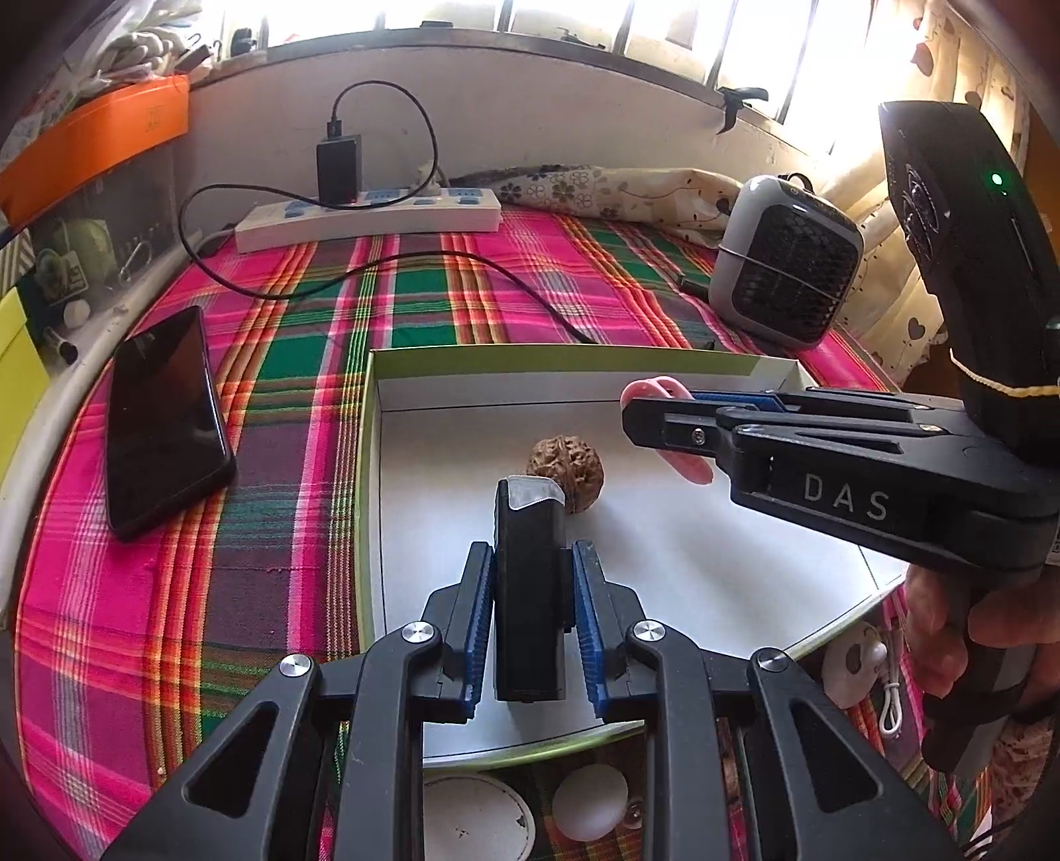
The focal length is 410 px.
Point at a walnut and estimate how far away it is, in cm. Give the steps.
Position in the image: (568, 461)
Opposite edges: (539, 441), (597, 497)
Size in pixels = sqrt((597 - 539)^2 + (497 - 441)^2) = 81 px
Physical size ≈ 3.0 cm
Distance from the camera = focal length * physical size / size in pixels = 410 * 3.0 / 81 = 15.2 cm
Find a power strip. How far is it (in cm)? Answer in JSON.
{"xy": [458, 210], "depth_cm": 31.5}
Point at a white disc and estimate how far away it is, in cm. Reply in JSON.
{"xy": [480, 799], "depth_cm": 6.9}
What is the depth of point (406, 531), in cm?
14.2
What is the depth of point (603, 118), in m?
0.363
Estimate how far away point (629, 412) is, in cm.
15.2
